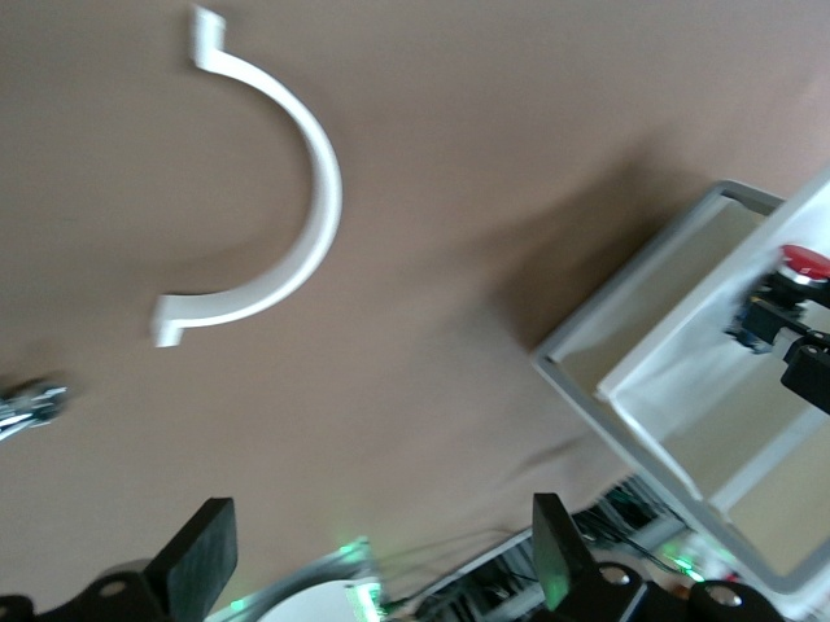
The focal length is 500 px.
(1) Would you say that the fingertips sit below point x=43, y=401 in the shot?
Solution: Yes
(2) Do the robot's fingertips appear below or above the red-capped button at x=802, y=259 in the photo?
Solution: Below
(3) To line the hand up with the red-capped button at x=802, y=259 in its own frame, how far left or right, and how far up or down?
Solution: 26.4 cm right / 8.5 cm up
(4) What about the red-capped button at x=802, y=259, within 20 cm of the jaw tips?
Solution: No
